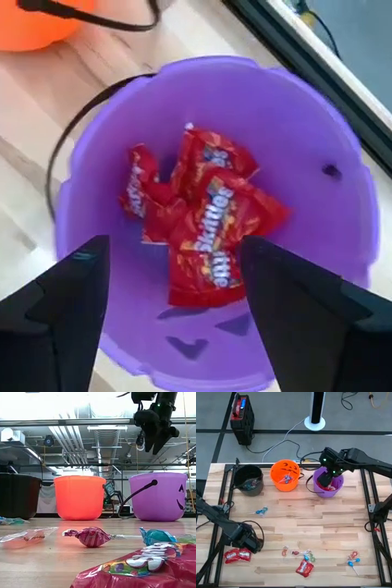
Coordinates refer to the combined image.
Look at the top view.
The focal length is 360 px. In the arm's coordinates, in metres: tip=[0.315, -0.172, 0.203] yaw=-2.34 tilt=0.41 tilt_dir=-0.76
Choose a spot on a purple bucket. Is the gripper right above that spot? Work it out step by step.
Purple bucket: pixel (336, 173)
Spot straight below the gripper: (164, 227)
Error right in the image ~ 0.099 m
Error up in the image ~ 0.036 m
Image right, in the arm's axes = (cos(yaw), sin(yaw)) = (cos(-2.34), sin(-2.34)) = (-0.696, -0.718)
Image up, in the arm's axes = (-sin(yaw), cos(yaw)) = (0.718, -0.696)
Move = error right * image right + error up * image up = 0.099 * (-0.696, -0.718) + 0.036 * (0.718, -0.696) = (-0.043, -0.096) m
Target = tip + move = (0.315, -0.172) + (-0.043, -0.096) = (0.272, -0.268) m
Distance to move = sqrt((-0.043)**2 + (-0.096)**2) = 0.105 m
Lined up (within 0.02 m)? 0.105 >= 0.02, so no
